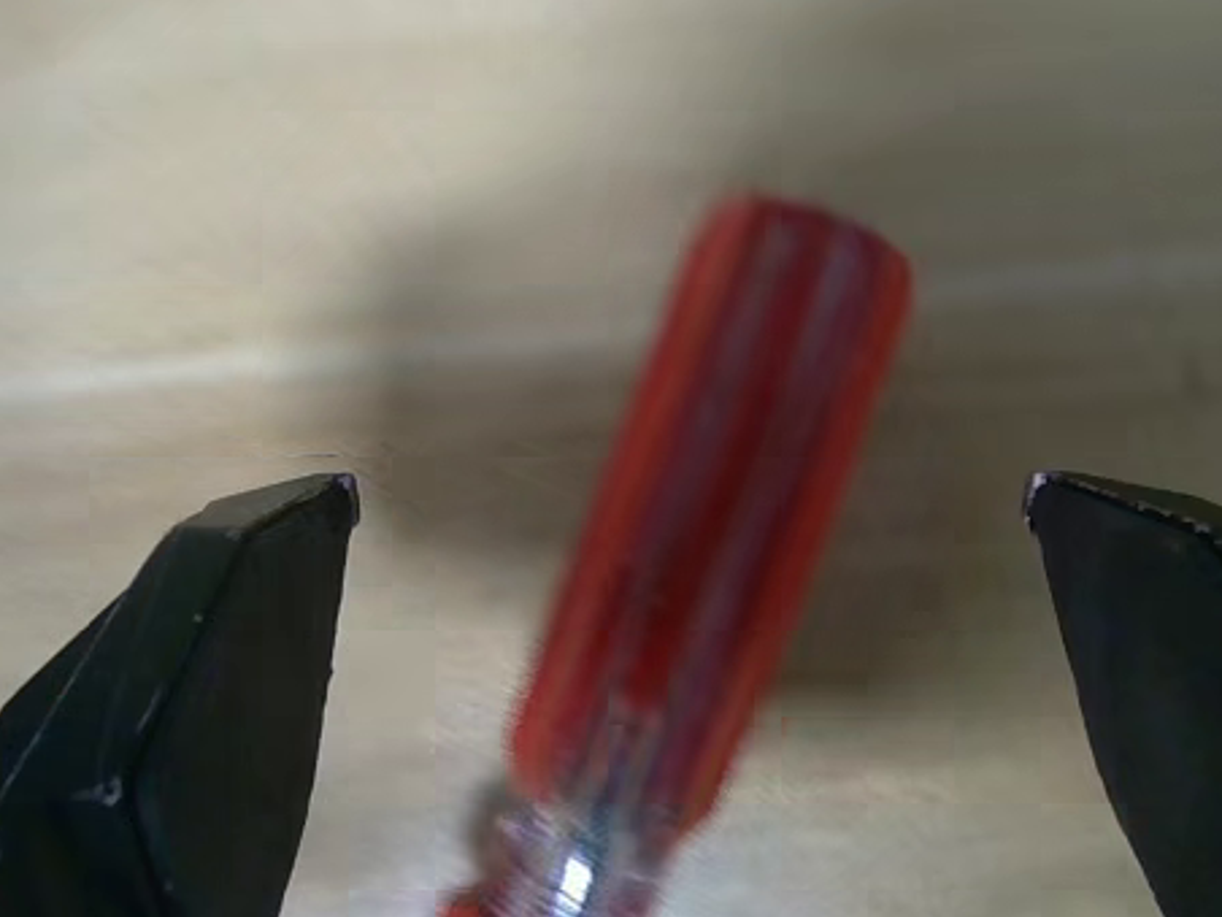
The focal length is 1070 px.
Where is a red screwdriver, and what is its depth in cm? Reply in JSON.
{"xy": [731, 461], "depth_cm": 10.2}
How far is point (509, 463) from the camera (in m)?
0.120
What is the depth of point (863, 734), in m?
0.111
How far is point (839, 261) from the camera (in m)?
0.103
